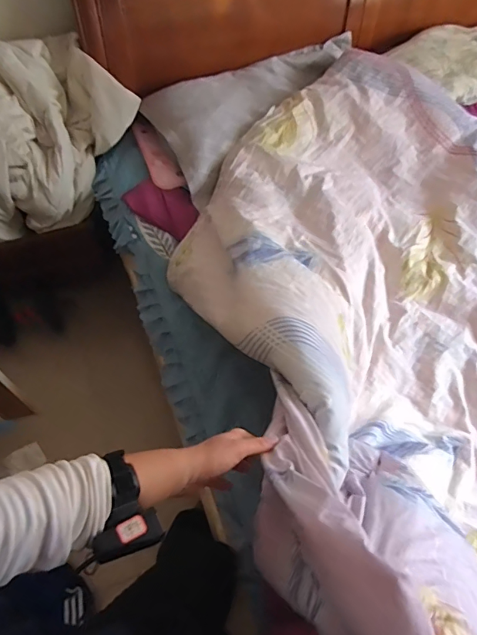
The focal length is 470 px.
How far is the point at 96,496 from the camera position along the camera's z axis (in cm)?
45.3

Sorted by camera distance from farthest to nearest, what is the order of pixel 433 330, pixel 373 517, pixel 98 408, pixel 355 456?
pixel 98 408 > pixel 433 330 > pixel 355 456 > pixel 373 517

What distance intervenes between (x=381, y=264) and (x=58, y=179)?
893 mm

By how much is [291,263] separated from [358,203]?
39.2 cm

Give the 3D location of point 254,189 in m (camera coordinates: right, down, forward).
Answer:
(0.040, -0.335, 1.261)

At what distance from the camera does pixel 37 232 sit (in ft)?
4.666

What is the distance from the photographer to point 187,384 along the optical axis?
1.113m

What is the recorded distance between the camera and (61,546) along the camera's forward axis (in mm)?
424

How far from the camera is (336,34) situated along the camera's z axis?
156.1 cm

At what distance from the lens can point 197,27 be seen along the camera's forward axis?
1.383 m

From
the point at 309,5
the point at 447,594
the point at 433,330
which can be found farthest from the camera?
the point at 309,5

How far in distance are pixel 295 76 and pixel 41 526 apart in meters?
1.494

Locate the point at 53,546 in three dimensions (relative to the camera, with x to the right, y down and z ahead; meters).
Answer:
(-0.173, 0.214, 0.417)

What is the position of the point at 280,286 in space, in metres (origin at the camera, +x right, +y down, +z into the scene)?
(0.080, -0.059, 0.917)

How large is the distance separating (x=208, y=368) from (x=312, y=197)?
0.528m

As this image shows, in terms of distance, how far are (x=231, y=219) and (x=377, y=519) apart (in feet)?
2.510

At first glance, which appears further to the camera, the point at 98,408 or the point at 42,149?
the point at 98,408

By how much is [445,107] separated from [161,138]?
2.665 ft

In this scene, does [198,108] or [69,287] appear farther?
[69,287]

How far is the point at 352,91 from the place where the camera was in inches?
55.39

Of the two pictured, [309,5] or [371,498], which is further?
[309,5]

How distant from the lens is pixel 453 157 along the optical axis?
4.515 feet

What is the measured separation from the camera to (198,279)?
1.104 meters
